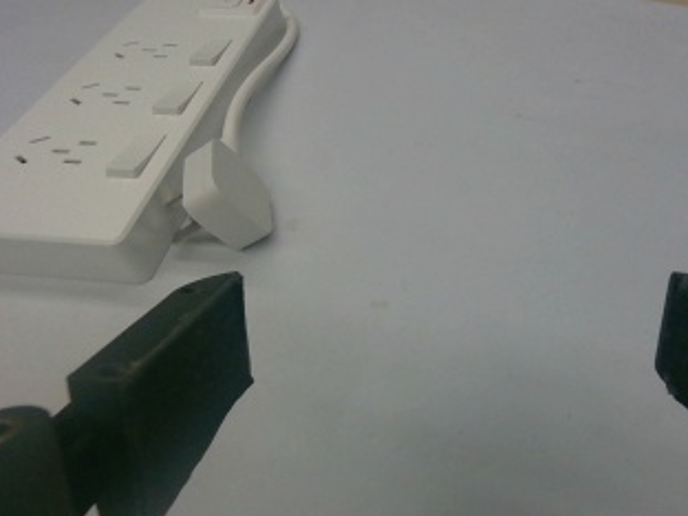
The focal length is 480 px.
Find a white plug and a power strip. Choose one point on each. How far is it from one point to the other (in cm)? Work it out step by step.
White plug: pixel (228, 203), depth ≈ 17.9 cm
Power strip: pixel (62, 208), depth ≈ 18.4 cm
Offset in the image plane ≈ 6.6 cm
Depth offset = 18.4 − 17.9 = 0.5 cm
Straight-line distance = √(offset in the image plane² + depth offset²) = √(6.6² + 0.5²) = 6.6 cm
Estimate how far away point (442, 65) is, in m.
0.292
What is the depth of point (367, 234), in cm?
20.5
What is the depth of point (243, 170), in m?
0.201
